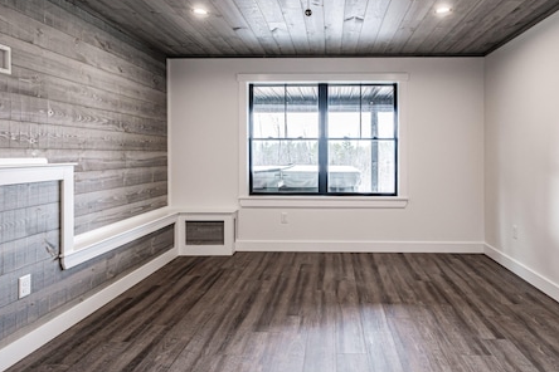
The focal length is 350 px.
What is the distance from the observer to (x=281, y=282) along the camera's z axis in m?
3.49

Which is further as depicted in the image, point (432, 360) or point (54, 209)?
point (54, 209)

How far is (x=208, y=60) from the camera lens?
4490 mm

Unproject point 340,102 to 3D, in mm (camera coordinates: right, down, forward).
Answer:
(799, -1081, 4441)

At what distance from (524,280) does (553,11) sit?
96.8 inches

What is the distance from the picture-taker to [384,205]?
4.29 meters

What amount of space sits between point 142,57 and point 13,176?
2134 mm

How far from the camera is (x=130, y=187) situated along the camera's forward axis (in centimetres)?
377

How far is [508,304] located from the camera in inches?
108

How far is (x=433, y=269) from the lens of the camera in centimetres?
365

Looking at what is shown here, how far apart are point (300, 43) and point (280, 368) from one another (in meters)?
3.15

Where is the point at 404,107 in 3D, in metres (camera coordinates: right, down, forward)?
(1.56, -0.98, 4.18)

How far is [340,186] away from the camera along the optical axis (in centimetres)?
449

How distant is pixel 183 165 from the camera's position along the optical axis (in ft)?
15.2

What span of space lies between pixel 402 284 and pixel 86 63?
3.36 metres

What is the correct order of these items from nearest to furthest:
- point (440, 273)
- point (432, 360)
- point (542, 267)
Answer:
point (432, 360), point (542, 267), point (440, 273)

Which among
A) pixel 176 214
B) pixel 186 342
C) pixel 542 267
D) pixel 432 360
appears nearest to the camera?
pixel 432 360

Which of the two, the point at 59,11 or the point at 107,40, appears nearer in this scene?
the point at 59,11

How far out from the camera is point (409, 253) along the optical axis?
13.9 ft

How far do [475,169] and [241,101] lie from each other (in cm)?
303

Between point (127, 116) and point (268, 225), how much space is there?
78.7 inches

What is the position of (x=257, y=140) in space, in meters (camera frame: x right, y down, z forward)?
(-0.26, -0.60, 4.62)

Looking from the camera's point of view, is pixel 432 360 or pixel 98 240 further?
pixel 98 240
